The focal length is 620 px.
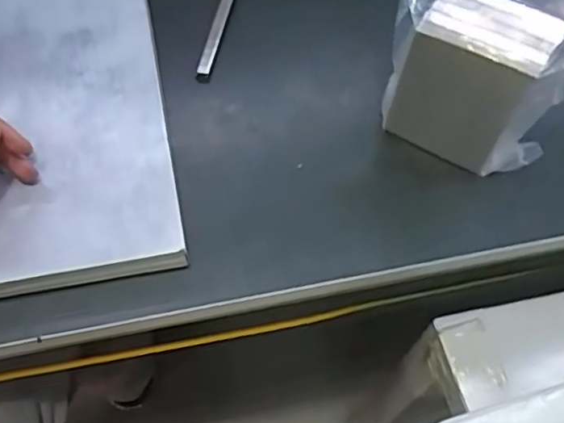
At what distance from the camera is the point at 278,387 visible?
3.499 feet

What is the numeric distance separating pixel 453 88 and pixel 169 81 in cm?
21.8

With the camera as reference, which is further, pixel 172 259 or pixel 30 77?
pixel 30 77

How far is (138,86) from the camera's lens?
0.442m

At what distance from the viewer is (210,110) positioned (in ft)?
1.647

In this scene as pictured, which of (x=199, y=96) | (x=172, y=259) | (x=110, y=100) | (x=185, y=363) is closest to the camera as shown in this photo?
(x=172, y=259)

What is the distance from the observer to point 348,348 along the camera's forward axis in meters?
1.054

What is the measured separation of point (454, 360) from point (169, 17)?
367 mm

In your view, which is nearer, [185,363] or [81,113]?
[81,113]

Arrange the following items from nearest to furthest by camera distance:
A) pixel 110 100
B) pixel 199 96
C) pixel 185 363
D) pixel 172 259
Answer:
1. pixel 172 259
2. pixel 110 100
3. pixel 199 96
4. pixel 185 363

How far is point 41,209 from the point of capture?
401 mm

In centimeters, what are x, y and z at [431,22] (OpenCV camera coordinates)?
(9.1, -11.7, 39.0)

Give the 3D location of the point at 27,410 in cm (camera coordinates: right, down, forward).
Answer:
(-23.8, 18.5, 55.8)

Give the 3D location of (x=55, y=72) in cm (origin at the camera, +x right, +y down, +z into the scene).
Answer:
(-17.5, -10.8, 45.9)

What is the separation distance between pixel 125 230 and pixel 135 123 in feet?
0.273

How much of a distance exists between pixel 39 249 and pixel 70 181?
0.054 meters

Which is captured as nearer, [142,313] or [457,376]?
[142,313]

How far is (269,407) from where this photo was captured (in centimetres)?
106.6

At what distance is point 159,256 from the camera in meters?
0.392

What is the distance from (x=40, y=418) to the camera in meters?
0.563

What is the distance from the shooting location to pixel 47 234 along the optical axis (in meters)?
0.391

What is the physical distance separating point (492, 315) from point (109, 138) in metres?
0.337

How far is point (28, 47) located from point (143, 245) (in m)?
0.202
